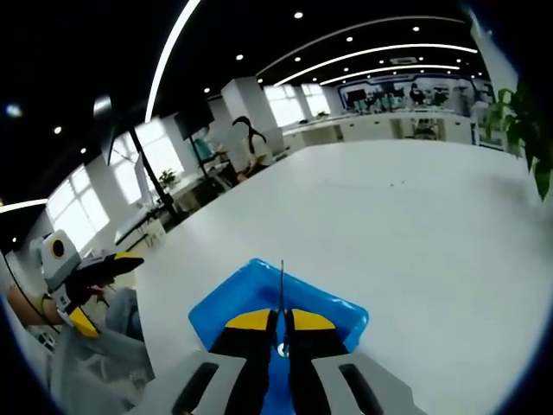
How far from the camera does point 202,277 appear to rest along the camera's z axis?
1.074 feet

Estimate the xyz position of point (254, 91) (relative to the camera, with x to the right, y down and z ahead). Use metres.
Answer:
(-0.547, -2.914, 3.329)

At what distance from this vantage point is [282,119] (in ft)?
15.792

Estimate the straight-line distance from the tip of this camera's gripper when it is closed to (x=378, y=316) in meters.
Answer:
0.120

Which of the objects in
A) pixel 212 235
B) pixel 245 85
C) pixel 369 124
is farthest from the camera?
pixel 245 85

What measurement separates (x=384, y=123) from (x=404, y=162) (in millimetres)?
2004

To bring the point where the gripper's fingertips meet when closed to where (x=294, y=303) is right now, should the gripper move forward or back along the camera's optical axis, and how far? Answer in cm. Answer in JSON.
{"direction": "forward", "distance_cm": 8.0}

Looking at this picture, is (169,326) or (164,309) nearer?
(169,326)

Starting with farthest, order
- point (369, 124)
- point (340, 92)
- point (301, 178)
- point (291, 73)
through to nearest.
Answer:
point (340, 92) → point (291, 73) → point (369, 124) → point (301, 178)

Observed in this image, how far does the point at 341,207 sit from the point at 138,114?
433.8cm

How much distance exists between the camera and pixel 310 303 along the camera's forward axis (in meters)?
0.176

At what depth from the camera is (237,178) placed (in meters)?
2.224

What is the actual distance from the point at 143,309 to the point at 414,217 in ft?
1.899

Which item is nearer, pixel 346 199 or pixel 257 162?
pixel 346 199

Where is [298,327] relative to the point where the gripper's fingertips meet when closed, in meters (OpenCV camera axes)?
(0.006, -0.009, -0.046)

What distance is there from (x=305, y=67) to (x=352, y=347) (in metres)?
5.559

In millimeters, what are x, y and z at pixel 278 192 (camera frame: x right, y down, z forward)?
(0, -91, 577)

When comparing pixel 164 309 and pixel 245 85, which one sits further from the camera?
pixel 245 85

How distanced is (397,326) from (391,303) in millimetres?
32

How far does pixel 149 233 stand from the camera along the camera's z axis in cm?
53.7

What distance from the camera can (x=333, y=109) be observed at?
5.637m

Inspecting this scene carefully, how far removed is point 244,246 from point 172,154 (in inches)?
162.64

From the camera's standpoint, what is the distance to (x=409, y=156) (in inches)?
19.71

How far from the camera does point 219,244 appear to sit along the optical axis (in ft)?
1.384

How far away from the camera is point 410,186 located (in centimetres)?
34.6

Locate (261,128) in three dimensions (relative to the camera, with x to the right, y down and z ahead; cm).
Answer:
(-38.5, -204.5, 366.2)

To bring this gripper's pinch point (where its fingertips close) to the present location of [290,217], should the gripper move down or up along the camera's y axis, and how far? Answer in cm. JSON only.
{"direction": "up", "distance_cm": 6.9}
